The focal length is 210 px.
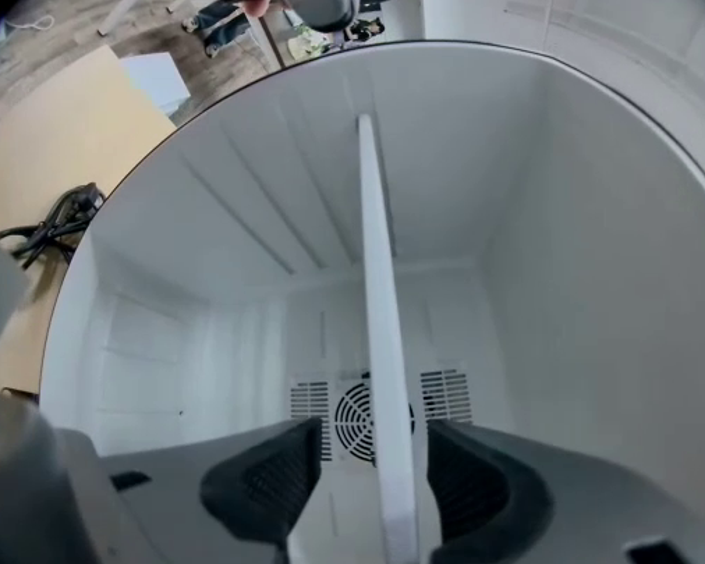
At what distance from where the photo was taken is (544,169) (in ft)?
0.31

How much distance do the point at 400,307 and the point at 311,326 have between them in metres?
0.11

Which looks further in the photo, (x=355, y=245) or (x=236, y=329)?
(x=236, y=329)

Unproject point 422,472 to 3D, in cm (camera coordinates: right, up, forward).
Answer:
(6.3, -17.9, 14.3)

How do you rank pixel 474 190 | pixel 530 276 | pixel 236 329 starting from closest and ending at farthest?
pixel 530 276 < pixel 474 190 < pixel 236 329

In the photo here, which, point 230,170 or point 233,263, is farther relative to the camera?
point 233,263

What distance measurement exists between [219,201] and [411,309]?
0.21 meters

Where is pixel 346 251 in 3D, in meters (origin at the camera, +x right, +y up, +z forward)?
(-0.007, 0.032, 0.223)

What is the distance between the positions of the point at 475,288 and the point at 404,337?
9.8cm

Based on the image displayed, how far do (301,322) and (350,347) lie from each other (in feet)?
0.23

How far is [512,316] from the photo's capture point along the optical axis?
15.4cm

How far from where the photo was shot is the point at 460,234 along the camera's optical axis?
19.2 centimetres

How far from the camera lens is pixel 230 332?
27.0 cm

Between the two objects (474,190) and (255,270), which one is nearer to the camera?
(474,190)

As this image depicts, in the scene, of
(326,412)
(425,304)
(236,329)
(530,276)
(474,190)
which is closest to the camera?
(530,276)

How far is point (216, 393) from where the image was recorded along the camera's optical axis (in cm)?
23.8

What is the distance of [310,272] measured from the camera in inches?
9.95

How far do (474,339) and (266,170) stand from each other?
23.6 cm

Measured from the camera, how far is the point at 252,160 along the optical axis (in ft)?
0.43

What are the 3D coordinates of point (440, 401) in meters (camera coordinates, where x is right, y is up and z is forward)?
(0.086, -0.117, 0.173)

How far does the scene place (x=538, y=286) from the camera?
116mm

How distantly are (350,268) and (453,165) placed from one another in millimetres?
151

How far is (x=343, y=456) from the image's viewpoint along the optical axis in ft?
0.54
